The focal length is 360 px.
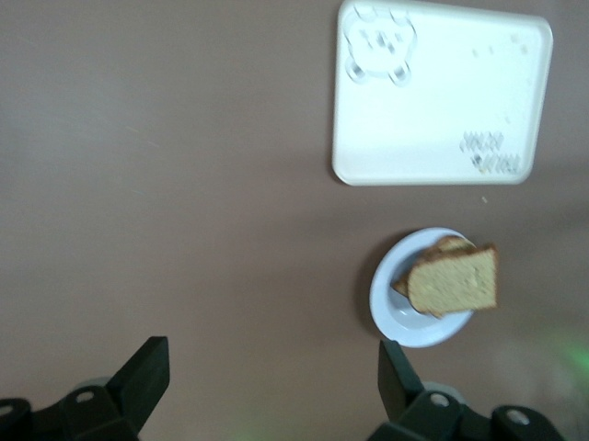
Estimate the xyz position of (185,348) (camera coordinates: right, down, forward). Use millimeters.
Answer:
(-178, 198, 566)

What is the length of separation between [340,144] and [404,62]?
16.1 centimetres

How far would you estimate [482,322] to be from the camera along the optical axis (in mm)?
712

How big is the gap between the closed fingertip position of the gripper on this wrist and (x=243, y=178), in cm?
39.3

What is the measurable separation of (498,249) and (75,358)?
0.748 metres

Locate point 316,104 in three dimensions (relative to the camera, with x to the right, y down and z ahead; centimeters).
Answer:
(2.8, -17.9, 53.1)

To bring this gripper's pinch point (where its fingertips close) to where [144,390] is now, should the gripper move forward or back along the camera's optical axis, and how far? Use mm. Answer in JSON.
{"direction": "back", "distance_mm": 37}

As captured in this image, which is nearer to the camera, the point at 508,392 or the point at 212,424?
the point at 212,424

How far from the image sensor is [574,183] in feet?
2.260

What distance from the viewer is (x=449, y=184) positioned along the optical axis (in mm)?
619

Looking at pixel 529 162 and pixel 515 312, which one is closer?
pixel 529 162

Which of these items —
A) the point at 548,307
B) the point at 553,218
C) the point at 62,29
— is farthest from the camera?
the point at 548,307

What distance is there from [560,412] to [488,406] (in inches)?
8.65

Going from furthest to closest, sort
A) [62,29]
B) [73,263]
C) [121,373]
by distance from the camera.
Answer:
[73,263]
[62,29]
[121,373]

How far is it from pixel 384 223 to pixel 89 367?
0.515m

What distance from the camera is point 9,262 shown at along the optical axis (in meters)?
0.476

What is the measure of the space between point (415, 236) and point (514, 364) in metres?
0.430

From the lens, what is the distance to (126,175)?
1.601ft

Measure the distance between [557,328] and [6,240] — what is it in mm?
1018

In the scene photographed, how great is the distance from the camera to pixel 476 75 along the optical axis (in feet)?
1.907

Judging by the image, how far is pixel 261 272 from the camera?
569 millimetres

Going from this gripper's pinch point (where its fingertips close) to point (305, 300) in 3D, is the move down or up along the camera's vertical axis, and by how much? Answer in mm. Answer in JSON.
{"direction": "down", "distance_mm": 66}

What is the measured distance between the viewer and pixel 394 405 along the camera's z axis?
12.5cm

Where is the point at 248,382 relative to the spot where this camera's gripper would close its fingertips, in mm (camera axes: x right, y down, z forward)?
(-74, 209, 444)

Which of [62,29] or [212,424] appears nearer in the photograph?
[62,29]

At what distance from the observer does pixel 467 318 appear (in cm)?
69.9

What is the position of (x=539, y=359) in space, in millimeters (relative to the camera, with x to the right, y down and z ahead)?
(533, 298, 778)
